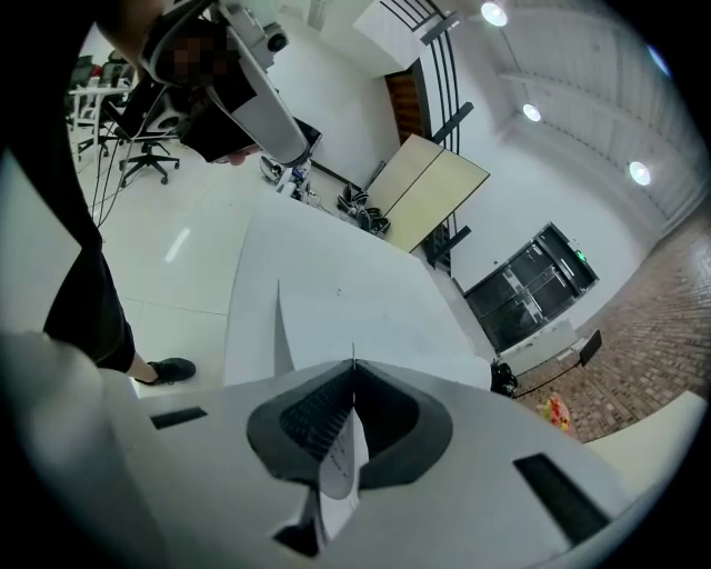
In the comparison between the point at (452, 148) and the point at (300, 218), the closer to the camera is the point at (300, 218).
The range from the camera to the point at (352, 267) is 32.9 centimetres.
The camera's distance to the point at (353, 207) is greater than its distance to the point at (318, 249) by 247.1 centimetres.
